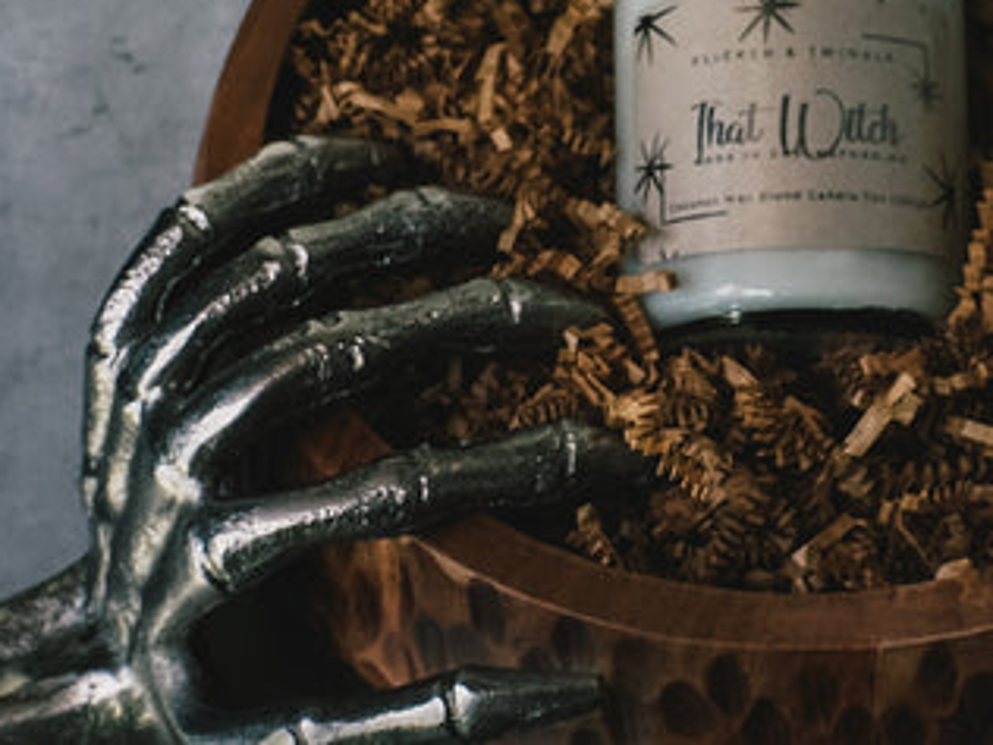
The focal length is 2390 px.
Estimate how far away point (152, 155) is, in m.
0.670
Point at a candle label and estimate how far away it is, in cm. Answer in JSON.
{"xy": [796, 121], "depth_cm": 51.8}
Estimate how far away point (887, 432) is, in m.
0.523
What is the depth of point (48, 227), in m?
0.660
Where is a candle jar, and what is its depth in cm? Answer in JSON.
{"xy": [793, 99], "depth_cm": 51.9}
